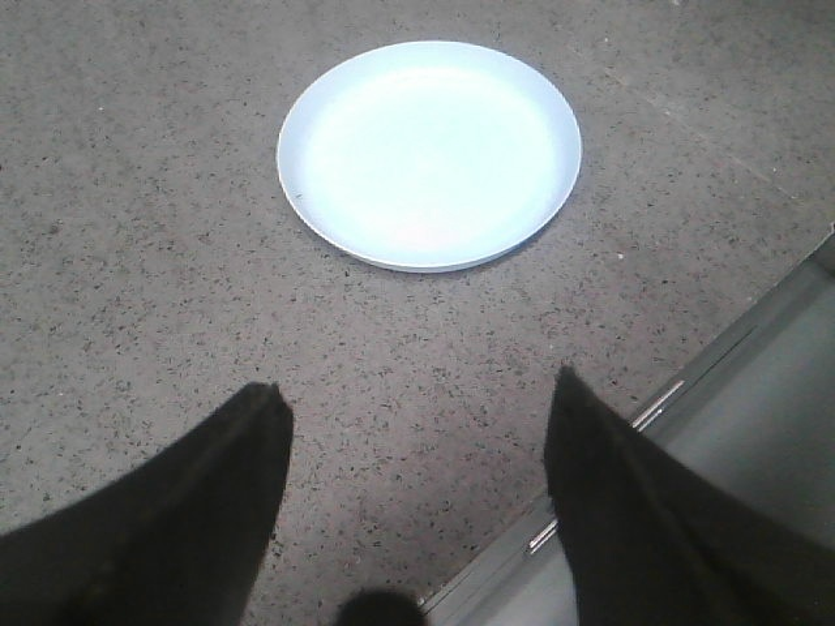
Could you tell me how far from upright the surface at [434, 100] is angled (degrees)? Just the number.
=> 90
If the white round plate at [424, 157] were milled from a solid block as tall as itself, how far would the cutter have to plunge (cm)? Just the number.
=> 1.5
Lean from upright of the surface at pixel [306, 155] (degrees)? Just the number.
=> 65
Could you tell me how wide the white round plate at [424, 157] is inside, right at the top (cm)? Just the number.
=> 17.3
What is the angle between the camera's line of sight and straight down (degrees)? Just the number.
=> 30
